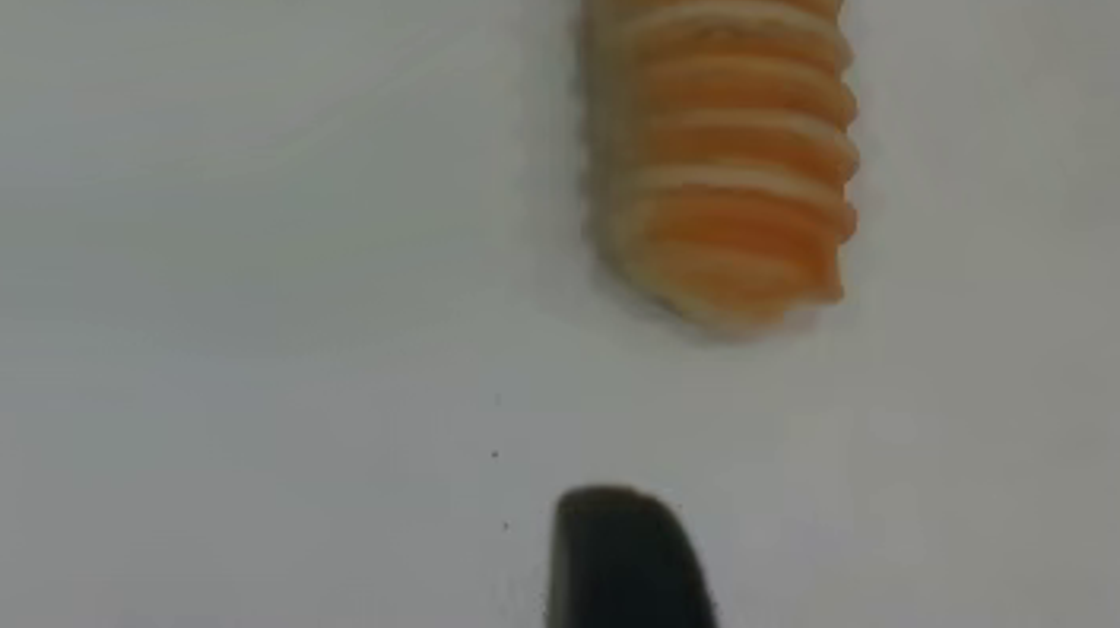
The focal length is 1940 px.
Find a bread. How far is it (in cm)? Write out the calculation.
Location: (715, 55)
Opposite edges: (584, 71), (850, 54)
Size in the image = sqrt((850 - 584)^2 + (71 - 54)^2) = 267 px
True size ≈ 6.6 cm
Distance = focal length * true size / size in the image = 1940 * 6.6 / 267 = 48.0 cm
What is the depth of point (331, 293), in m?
0.484
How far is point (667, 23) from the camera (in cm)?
47.6
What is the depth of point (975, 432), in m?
0.475
